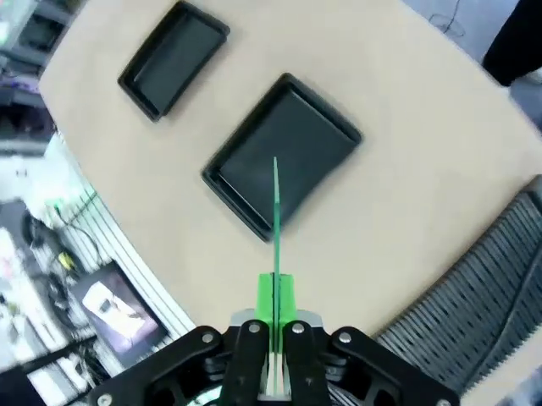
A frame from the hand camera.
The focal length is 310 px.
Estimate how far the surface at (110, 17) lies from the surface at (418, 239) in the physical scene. 28.9 in
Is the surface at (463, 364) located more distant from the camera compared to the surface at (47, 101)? no
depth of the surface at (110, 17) 19.8 in
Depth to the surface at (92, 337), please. 29.6 in
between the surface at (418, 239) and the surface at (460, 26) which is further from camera the surface at (460, 26)
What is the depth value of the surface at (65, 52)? 21.8 in
